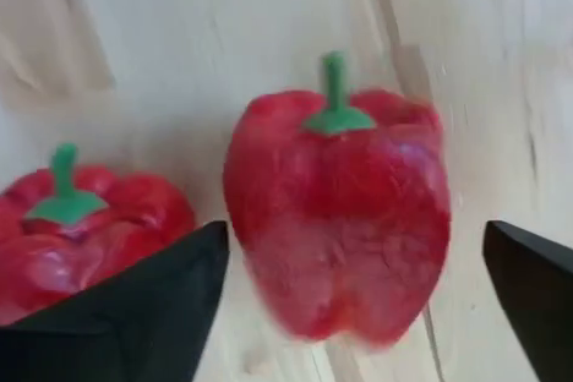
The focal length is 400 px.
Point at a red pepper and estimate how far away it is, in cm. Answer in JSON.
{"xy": [337, 179], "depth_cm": 9.0}
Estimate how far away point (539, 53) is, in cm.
14.6
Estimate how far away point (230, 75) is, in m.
0.15
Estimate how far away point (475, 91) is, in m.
0.15
